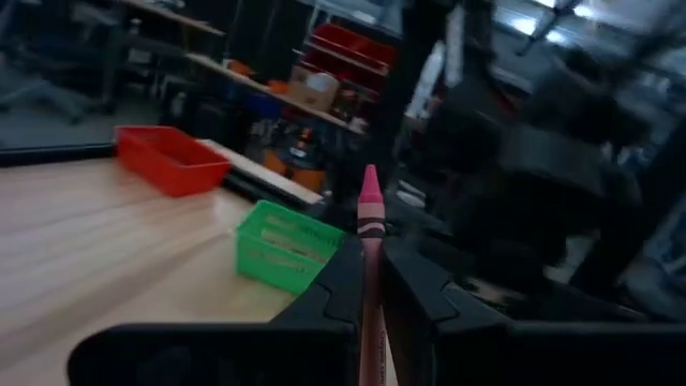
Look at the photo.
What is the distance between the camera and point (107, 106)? 289.5 cm
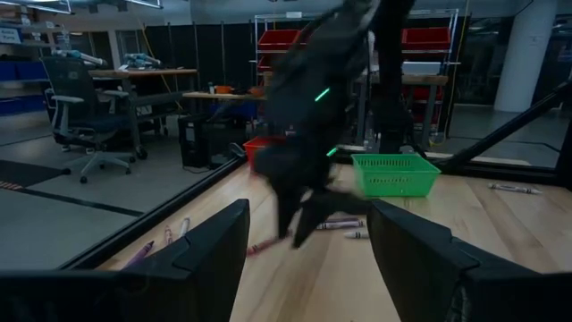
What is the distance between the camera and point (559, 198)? 57.2 cm
